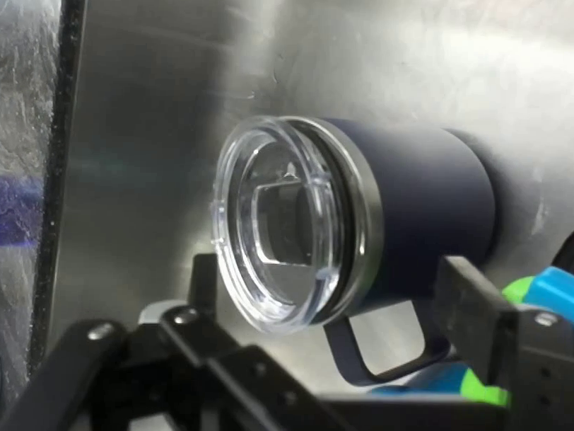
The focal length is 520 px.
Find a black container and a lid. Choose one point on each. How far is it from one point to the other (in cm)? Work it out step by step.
Black container: pixel (350, 199), depth ≈ 18.6 cm
Lid: pixel (278, 221), depth ≈ 21.4 cm
Difference across the image ≈ 2.5 cm
Depth difference = 21.4 - 18.6 = 2.8 cm
Distance = sqrt(difference across the image^2 + depth difference^2) = sqrt(2.5^2 + 2.8^2) = 3.8 cm
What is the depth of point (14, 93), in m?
0.397
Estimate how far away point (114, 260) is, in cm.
40.5
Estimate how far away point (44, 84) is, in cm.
33.7
